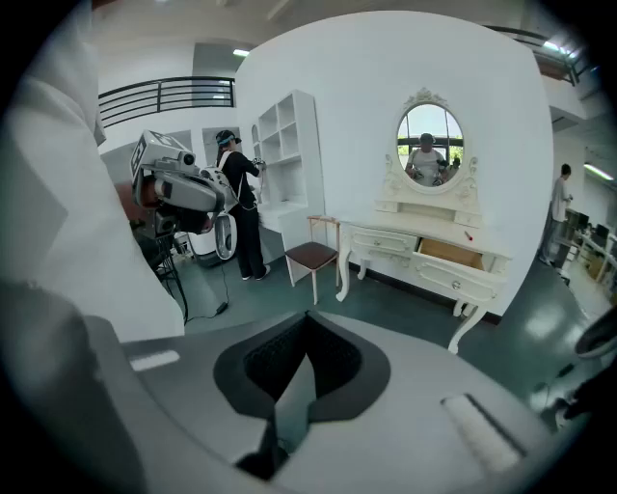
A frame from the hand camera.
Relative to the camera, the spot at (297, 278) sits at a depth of one hundred forty-nine centimetres.
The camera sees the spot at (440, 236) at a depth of fifty-three centimetres.
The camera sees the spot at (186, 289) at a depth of one hundred fifty-five centimetres.
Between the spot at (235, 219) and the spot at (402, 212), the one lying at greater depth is the spot at (235, 219).
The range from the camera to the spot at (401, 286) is one hundred seventeen centimetres.
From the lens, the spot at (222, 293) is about one hundred forty-six centimetres away.
